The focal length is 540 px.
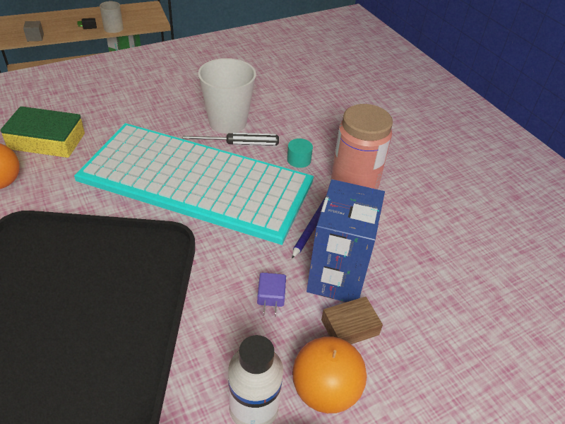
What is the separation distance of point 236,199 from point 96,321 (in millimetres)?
232

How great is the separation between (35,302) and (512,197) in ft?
2.094

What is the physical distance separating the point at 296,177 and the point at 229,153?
4.19 inches

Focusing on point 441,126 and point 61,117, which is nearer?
point 61,117

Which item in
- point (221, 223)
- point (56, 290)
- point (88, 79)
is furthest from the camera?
point (88, 79)

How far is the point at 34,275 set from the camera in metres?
0.627

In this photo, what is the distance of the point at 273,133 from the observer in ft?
2.683

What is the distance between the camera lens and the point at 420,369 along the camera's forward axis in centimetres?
57.6

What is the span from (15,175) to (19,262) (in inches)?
5.48

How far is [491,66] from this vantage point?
0.917 meters

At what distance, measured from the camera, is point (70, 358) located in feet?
1.830

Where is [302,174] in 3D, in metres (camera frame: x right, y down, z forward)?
(0.028, -0.052, 0.757)

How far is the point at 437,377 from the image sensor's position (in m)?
0.571

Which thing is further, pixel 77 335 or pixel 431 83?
pixel 431 83

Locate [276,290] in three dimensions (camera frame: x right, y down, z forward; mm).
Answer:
(-7, 89, 613)

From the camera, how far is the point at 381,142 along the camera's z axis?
68.8 centimetres

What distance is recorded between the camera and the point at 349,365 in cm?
50.4

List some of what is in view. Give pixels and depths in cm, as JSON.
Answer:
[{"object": "cup", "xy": [224, 100], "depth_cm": 78.5}, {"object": "box", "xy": [345, 240], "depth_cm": 55.9}, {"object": "jar", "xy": [362, 145], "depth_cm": 68.5}, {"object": "sponge", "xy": [43, 131], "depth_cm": 76.0}]
